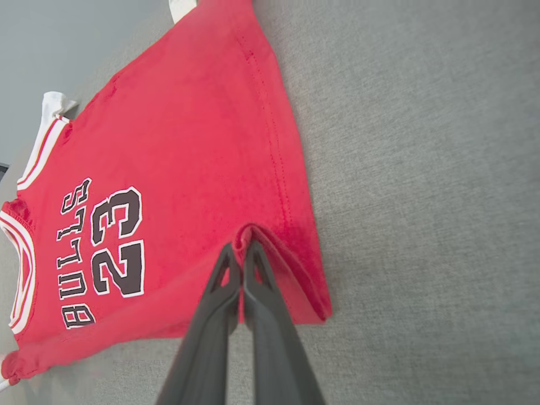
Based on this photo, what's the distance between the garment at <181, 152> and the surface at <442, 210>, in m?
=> 0.158 metres
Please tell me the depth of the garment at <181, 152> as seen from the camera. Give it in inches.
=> 7.7 inches
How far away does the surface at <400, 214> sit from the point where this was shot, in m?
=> 0.123 metres
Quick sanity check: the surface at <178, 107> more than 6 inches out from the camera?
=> Yes
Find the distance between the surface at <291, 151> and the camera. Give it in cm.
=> 15.3 centimetres
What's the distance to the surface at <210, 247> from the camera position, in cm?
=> 16.7 centimetres
